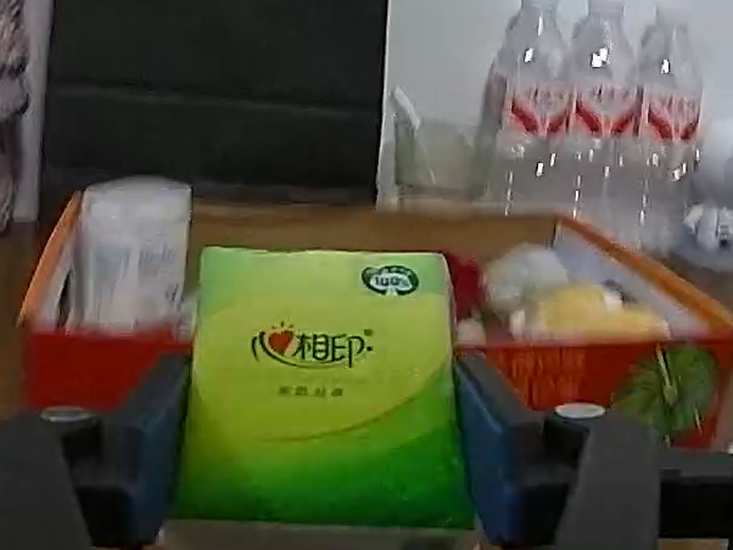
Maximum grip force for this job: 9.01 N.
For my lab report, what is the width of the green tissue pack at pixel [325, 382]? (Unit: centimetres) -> 4.0 centimetres
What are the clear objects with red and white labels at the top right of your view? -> plastic bottles
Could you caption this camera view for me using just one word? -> Tissues
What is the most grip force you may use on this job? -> I may use a grip force of up to 9.01 N.
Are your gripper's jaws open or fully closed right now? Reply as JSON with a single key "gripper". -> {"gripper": "open"}
